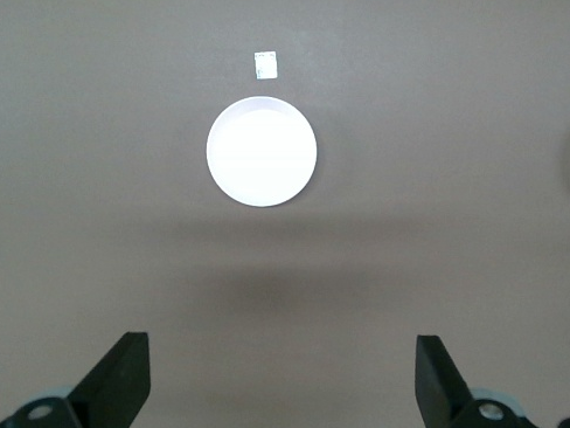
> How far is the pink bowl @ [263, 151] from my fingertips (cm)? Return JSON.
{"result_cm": 38.0}
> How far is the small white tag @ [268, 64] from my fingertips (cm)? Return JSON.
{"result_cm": 40.9}
